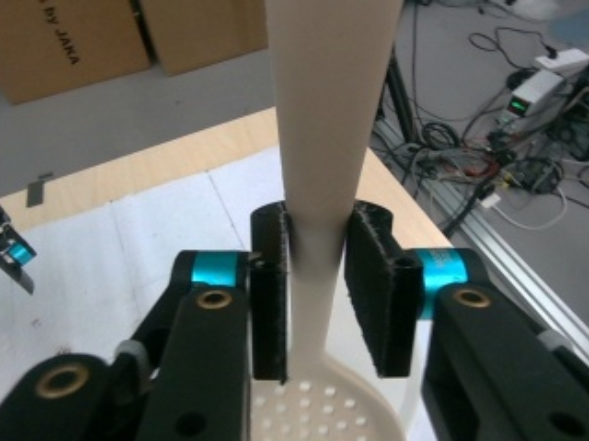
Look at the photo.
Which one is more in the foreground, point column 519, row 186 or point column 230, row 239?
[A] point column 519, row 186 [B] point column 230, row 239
B
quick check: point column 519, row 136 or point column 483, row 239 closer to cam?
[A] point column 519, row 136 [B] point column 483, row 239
B
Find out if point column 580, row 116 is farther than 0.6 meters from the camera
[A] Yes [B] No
A
